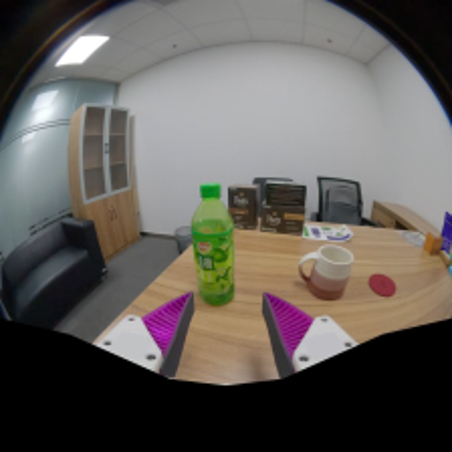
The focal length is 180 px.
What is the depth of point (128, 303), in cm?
115.7
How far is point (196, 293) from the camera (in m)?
0.311
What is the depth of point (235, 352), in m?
0.191
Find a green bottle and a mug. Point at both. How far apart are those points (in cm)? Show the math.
Green bottle: at (212, 247), depth ≈ 23.8 cm
Mug: at (325, 269), depth ≈ 24.9 cm
Gap across the image ≈ 18.6 cm
Depth gap = 24.9 - 23.8 = 1.1 cm
Total distance = √(gap across the image² + depth gap²) = √(18.6² + 1.1²) = 18.6 cm
